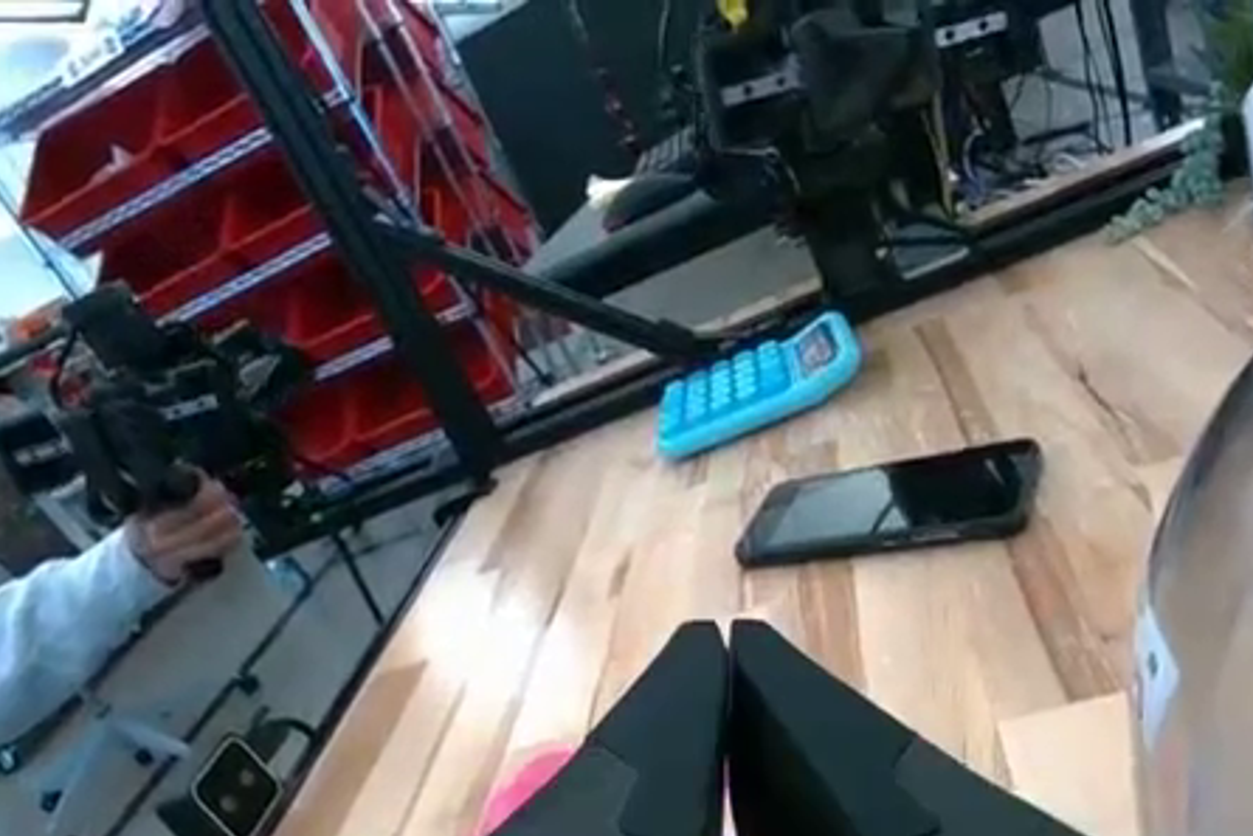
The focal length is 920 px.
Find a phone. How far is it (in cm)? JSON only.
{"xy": [950, 496], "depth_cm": 45.4}
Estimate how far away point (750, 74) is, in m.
0.547
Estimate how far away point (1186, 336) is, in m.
0.497
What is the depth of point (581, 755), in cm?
7.1
